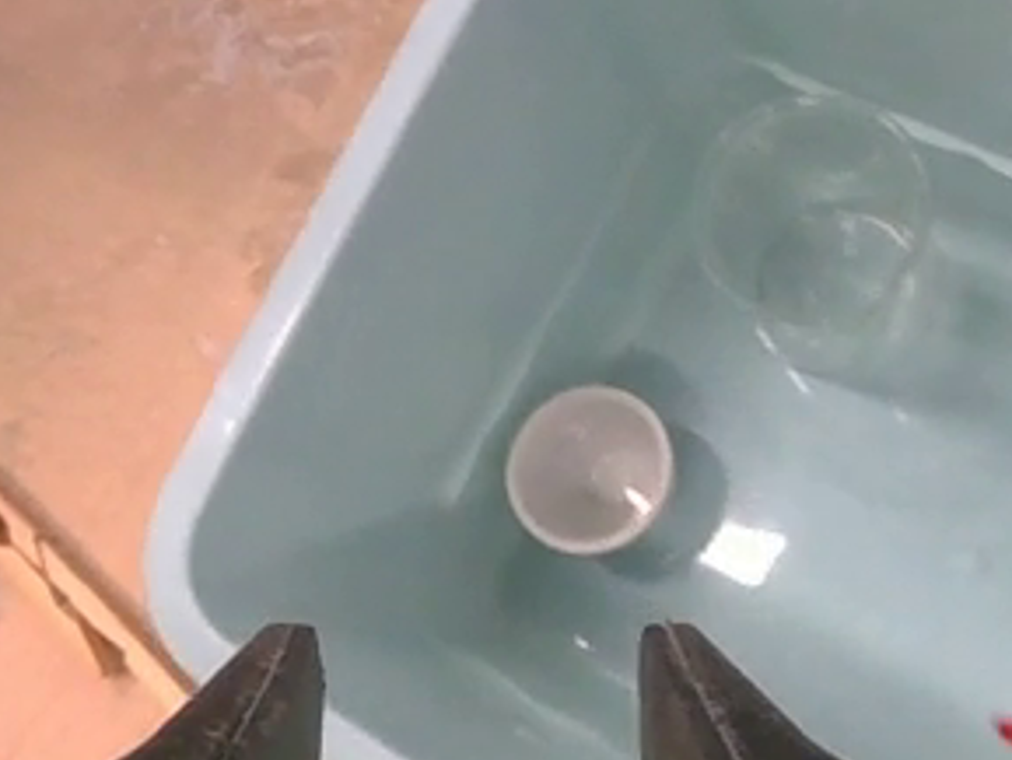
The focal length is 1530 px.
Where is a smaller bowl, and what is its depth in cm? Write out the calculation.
Position in the image: (593, 439)
Opposite edges: (506, 471), (674, 471)
Apparent size = 674 - 506 = 168 px
True size ≈ 4.6 cm
Distance from the camera = focal length × true size / apparent size = 1530 × 4.6 / 168 = 41.9 cm
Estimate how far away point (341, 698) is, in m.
0.316
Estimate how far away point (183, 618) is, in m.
0.323
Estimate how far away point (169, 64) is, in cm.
52.0
